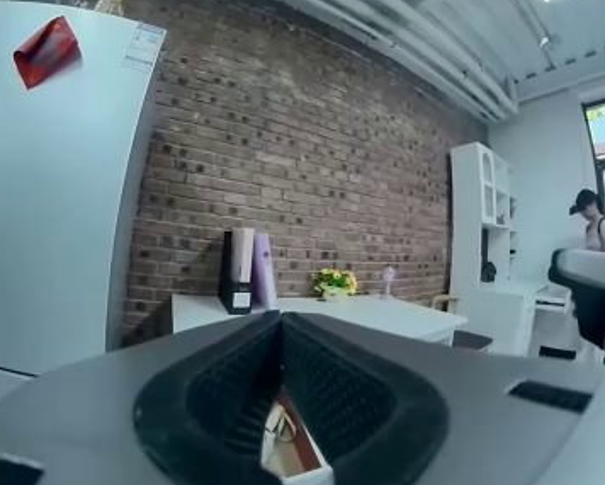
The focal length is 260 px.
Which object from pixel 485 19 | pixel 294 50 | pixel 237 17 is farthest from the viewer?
pixel 485 19

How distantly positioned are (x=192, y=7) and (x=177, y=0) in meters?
0.106

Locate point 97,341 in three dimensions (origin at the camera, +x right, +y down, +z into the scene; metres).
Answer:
(-0.436, 0.240, 0.471)

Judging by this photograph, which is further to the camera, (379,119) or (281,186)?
(379,119)

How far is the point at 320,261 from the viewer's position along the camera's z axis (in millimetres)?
1521

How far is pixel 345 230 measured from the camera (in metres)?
1.607

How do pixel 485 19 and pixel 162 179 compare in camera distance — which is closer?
pixel 162 179

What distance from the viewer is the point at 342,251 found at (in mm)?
1599

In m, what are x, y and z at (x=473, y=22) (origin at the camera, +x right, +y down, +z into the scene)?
(1.682, -1.925, 1.617)

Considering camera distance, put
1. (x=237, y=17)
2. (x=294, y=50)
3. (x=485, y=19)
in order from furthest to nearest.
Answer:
(x=485, y=19)
(x=294, y=50)
(x=237, y=17)

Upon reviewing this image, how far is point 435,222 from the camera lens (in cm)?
211.3

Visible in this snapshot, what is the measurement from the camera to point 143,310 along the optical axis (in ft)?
3.489

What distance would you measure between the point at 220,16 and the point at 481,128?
3.308 m

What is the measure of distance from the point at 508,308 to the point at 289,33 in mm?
2592

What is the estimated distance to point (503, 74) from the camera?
2288 mm

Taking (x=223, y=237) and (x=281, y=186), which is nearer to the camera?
(x=223, y=237)

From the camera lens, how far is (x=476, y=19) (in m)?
1.570

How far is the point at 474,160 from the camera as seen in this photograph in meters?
1.960

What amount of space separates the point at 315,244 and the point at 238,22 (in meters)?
1.445

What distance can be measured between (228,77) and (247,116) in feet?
0.836

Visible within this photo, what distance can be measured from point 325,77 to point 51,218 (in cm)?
168.8

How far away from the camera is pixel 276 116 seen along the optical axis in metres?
1.331

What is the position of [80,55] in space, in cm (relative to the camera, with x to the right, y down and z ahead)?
(-51.8, -40.5, 36.5)
